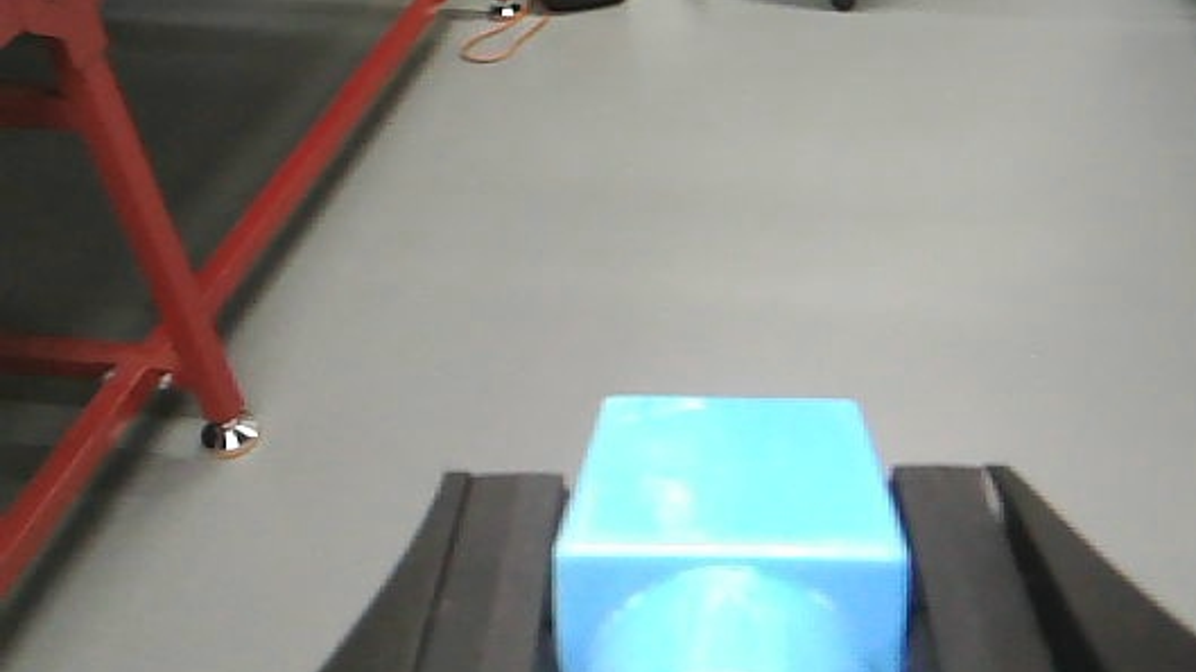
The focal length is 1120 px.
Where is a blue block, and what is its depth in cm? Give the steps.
Location: (731, 557)
Edges: (556, 607), (906, 615)
Apparent size = √((906 − 556)² + (615 − 607)²) = 350 px
Actual size ≈ 3.0 cm
Depth = focal length × actual size ÷ apparent size = 1120 × 3.0 ÷ 350 = 9.6 cm
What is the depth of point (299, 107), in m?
2.296
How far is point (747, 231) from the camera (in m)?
1.940
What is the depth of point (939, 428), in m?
1.587
